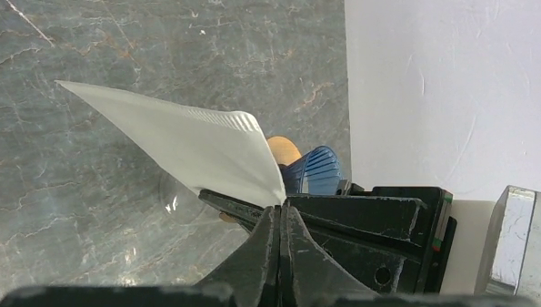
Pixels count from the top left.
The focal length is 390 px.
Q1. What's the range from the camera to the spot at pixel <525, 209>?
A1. about 0.139 m

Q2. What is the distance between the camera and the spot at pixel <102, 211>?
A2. about 0.409 m

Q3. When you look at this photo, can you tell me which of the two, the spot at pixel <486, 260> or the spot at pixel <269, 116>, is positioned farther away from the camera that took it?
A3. the spot at pixel <269, 116>

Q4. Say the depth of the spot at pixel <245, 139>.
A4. about 0.172 m

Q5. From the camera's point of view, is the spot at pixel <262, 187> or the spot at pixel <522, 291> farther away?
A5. the spot at pixel <262, 187>

